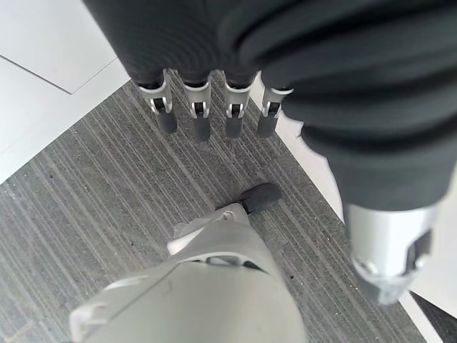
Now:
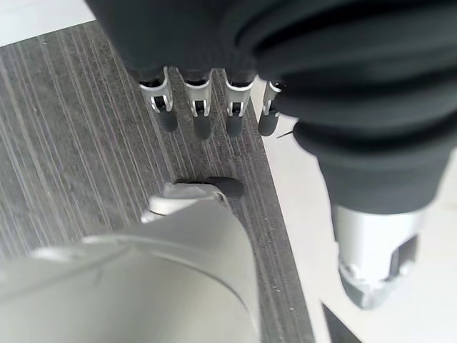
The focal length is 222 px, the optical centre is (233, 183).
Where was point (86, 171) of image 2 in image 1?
[138, 225]
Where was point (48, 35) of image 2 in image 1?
[76, 124]
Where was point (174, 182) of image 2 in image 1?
[214, 210]
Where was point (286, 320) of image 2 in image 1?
[376, 319]
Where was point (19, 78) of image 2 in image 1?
[66, 166]
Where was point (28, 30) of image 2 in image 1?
[60, 126]
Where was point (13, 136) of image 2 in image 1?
[76, 214]
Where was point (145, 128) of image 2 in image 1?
[174, 171]
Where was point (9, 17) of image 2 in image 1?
[42, 122]
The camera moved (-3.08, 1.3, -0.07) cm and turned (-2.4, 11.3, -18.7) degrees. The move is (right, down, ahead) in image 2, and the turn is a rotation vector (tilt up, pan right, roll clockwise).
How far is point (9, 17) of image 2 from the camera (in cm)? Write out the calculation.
Match in image 1: (42, 122)
Lens distortion: too large to triangulate
Depth by eye ~ 45.2 cm
